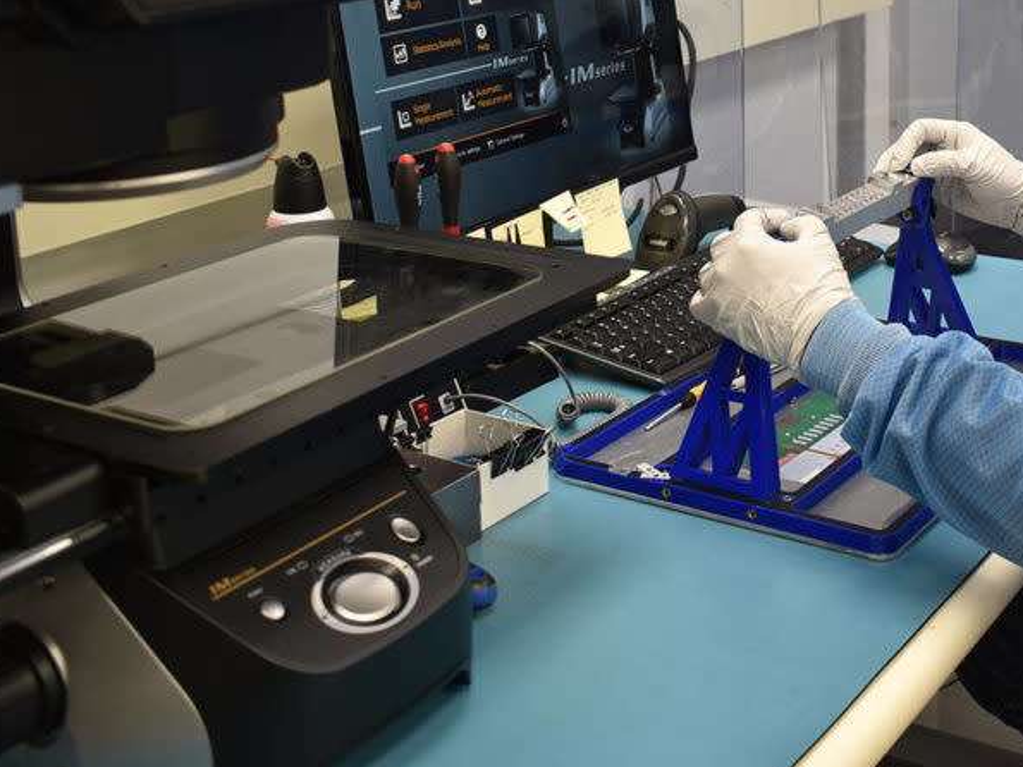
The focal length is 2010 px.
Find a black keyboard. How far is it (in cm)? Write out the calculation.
Location: (662, 324)
Edge pixels: (554, 348), (875, 250)
Size in the image = √((875 − 554)² + (348 − 250)²) = 336 px
True size ≈ 31.8 cm
Distance from the camera = focal length × true size ÷ size in the image = 2010 × 31.8 ÷ 336 = 190.2 cm
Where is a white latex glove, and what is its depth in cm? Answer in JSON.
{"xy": [968, 172], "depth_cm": 197.3}
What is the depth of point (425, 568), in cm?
134.9
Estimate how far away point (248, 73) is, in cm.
130.1
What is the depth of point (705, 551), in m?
1.57
